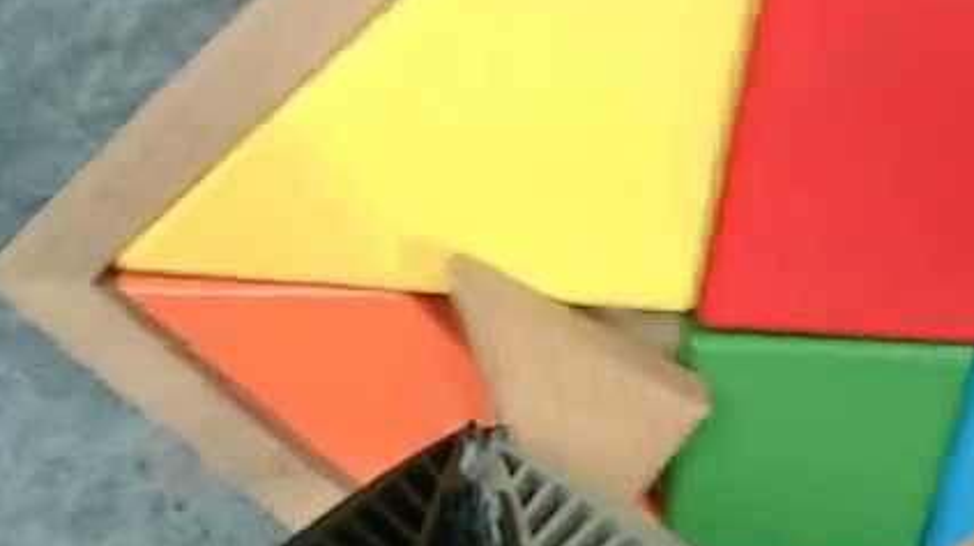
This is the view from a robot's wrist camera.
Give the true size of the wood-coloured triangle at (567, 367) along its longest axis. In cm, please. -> Approx. 3.0 cm.
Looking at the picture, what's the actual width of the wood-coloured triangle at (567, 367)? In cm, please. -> Approx. 1.8 cm.
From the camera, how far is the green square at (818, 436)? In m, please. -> Approx. 0.133 m.
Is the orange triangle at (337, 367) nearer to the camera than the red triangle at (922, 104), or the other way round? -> The red triangle.
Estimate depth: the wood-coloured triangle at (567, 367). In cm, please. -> Approx. 12.4 cm.
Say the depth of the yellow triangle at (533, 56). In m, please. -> Approx. 0.110 m.
